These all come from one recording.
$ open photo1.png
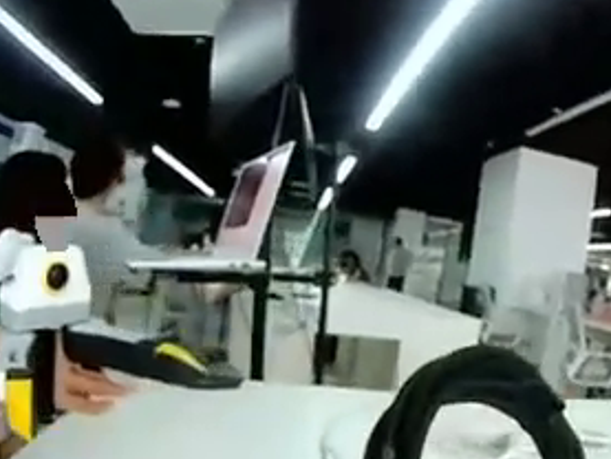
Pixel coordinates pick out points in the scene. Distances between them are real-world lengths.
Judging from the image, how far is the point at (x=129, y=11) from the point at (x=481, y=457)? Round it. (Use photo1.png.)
3.6 m.
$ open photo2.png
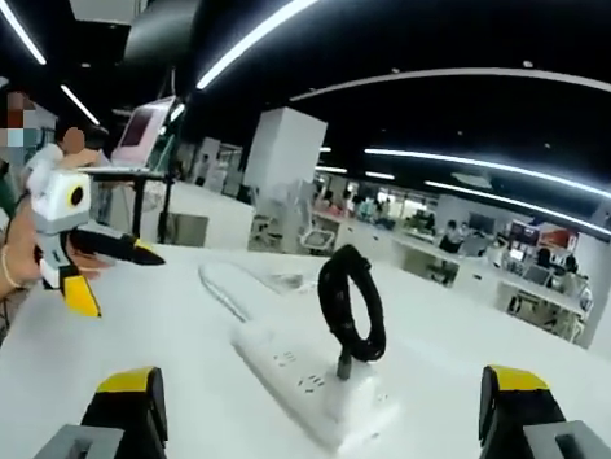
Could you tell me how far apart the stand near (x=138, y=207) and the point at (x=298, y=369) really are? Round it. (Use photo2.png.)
0.9 m.
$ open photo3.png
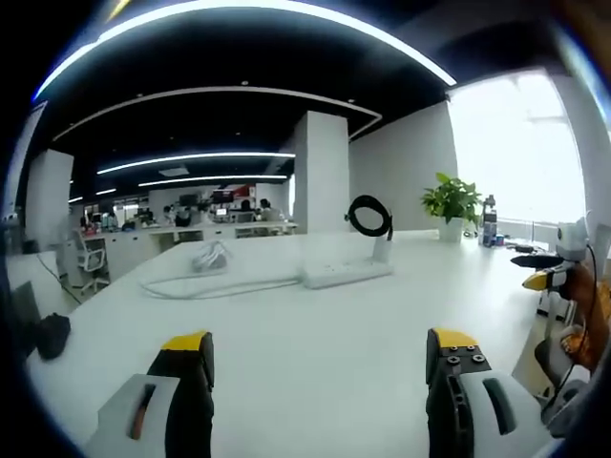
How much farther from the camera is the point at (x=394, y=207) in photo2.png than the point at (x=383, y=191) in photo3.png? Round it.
1.6 m.
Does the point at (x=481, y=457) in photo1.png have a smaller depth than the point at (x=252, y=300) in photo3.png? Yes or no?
No.
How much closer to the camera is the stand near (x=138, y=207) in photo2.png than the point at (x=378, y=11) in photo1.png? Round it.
2.4 m.
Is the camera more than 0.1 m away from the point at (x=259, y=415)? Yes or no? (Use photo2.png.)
Yes.
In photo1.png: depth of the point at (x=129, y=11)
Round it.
3.1 m.
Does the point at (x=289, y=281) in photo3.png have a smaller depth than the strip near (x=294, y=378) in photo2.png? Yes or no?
No.
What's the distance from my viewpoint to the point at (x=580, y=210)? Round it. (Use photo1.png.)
4.4 m.
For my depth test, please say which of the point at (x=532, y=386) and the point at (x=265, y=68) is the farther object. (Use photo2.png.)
The point at (x=265, y=68).
